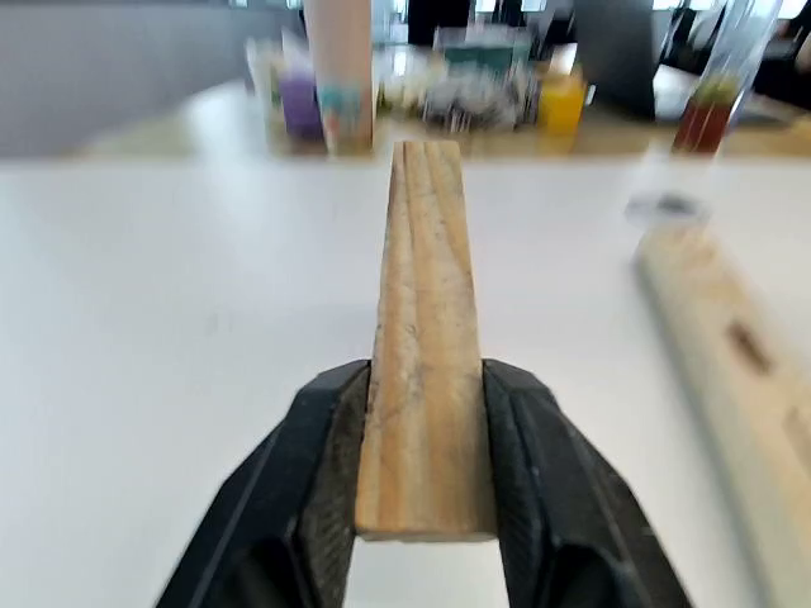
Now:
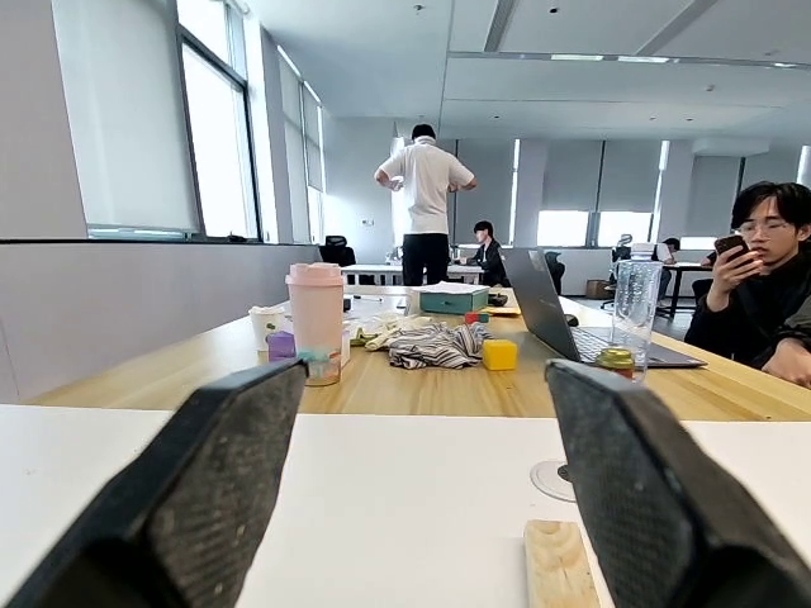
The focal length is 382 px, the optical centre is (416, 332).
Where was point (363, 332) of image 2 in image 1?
[385, 90]
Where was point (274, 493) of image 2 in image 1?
on the gripper
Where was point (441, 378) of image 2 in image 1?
[492, 137]
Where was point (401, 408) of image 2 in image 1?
hidden
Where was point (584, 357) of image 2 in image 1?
[659, 114]
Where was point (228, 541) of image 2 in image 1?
on the gripper
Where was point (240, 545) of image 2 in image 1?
on the gripper
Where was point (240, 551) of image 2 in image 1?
on the gripper
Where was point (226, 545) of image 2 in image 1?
on the gripper
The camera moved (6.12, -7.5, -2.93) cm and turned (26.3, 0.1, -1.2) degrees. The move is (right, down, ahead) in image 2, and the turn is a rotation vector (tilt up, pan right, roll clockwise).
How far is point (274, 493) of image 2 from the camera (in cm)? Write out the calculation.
Same point in image 1: it moves with the camera, so can't triangulate
Depth by eye ≈ 8.1 cm
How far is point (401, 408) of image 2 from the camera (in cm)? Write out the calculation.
Same point in image 1: hidden, so can't triangulate
Depth by eye ≈ 47.6 cm
